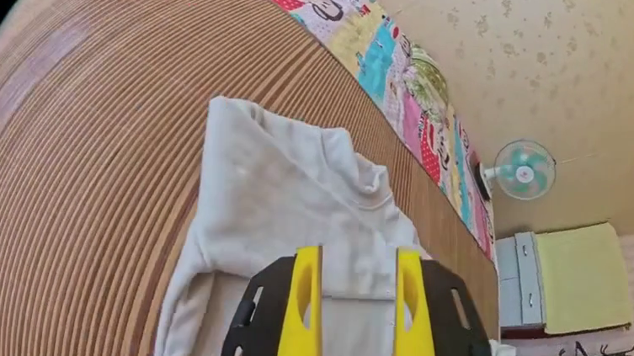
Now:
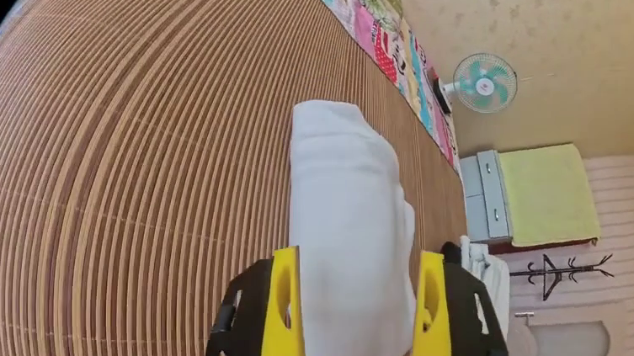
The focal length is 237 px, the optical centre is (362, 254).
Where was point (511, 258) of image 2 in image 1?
[542, 345]
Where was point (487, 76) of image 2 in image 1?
[527, 163]
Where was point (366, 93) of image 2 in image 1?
[410, 199]
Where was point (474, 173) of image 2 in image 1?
[511, 256]
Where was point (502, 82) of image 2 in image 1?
[541, 169]
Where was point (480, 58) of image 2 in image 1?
[520, 145]
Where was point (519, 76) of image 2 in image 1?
[558, 160]
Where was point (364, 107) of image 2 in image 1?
[408, 213]
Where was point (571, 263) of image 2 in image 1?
[603, 350]
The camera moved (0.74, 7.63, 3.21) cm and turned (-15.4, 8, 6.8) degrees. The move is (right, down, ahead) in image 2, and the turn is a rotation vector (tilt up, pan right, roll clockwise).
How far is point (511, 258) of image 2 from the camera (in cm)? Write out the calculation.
Same point in image 1: (542, 345)
Lens distortion: too large to triangulate
Depth by eye ~ 196.0 cm
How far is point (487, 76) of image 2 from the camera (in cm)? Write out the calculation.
Same point in image 1: (527, 163)
Lens distortion: too large to triangulate
Depth by eye ~ 84.1 cm
